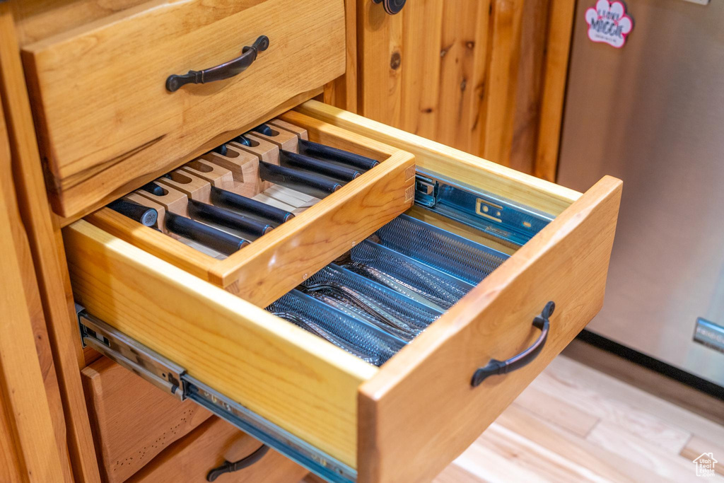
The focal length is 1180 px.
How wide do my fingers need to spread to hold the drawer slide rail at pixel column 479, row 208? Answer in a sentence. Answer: It's about 0.05m across.
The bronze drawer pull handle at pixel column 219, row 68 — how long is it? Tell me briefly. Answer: Around 0.13m, longest side.
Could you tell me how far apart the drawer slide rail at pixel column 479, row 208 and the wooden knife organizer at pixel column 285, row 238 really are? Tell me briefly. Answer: Close to 0.28m.
